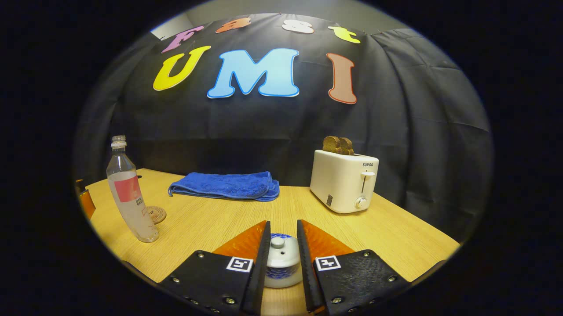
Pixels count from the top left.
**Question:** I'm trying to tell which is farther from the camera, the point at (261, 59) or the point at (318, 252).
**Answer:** point at (261, 59)

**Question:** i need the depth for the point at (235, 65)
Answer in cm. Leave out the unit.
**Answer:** 42.2

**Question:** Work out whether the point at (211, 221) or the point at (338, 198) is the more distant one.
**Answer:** point at (338, 198)

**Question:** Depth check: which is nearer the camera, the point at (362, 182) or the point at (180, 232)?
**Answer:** point at (180, 232)

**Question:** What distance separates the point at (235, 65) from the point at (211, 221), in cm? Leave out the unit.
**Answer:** 61.3

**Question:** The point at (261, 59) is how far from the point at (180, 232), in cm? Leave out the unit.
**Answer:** 68.5

